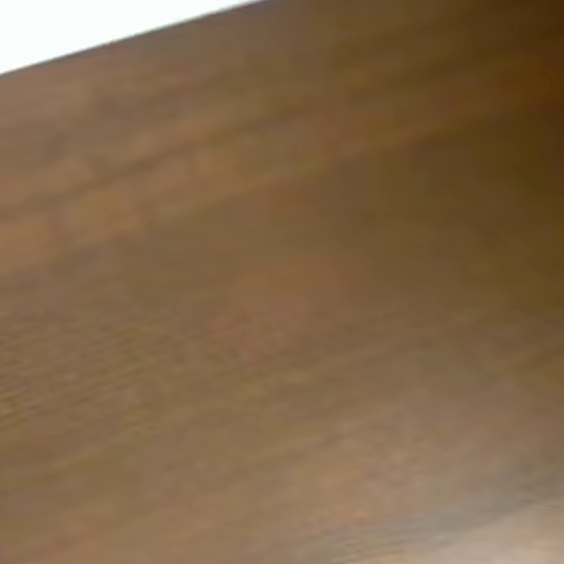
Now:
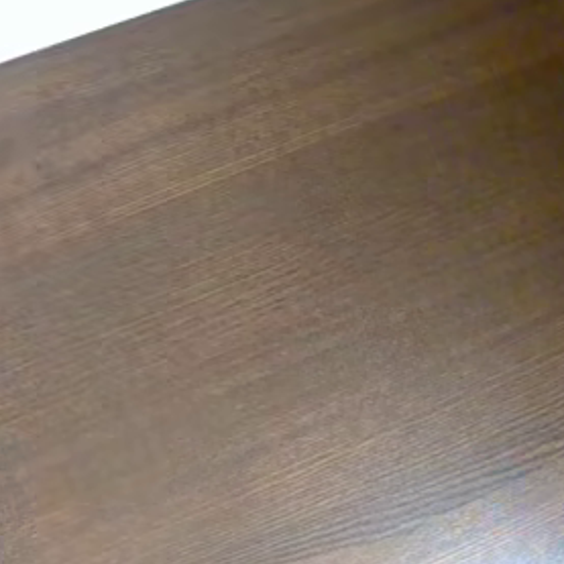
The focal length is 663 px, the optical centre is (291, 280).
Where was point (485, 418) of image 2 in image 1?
[522, 435]
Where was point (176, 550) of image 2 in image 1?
[210, 549]
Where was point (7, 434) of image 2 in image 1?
[48, 424]
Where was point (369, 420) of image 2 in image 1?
[407, 431]
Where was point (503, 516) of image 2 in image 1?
[536, 534]
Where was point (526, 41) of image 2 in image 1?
out of view
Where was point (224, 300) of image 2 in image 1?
[269, 303]
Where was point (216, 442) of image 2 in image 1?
[255, 444]
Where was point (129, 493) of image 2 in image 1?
[166, 490]
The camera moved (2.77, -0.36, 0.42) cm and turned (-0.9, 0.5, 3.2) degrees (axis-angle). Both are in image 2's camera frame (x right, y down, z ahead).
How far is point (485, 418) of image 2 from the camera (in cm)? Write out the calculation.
In image 1: (522, 435)
Lens distortion: small
Corrected for the turn = (522, 435) rotated by (0.9, -0.5, -3.2) degrees = (523, 411)
Parallax in x = 523 - 485 = 38 px
Pixels from centre = 523 - 291 = 232 px
Depth = (focal length * move right - pixels from centre * move ahead) / parallax = (663 * 2.77 - 232 * 0.42) / 38 = (1836.51 - 97.44) / 38 = 1739.07 / 38 = 45.8 cm
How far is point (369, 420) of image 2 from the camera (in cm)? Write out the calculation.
In image 1: (407, 431)
Lens distortion: small
Corrected for the turn = (407, 431) rotated by (0.9, -0.5, -3.2) degrees = (409, 413)
Parallax in x = 409 - 369 = 40 px
Pixels from centre = 409 - 291 = 118 px
Depth = (focal length * move right - pixels from centre * move ahead) / parallax = (663 * 2.77 - 118 * 0.42) / 40 = (1836.51 - 49.56) / 40 = 1786.95 / 40 = 44.7 cm
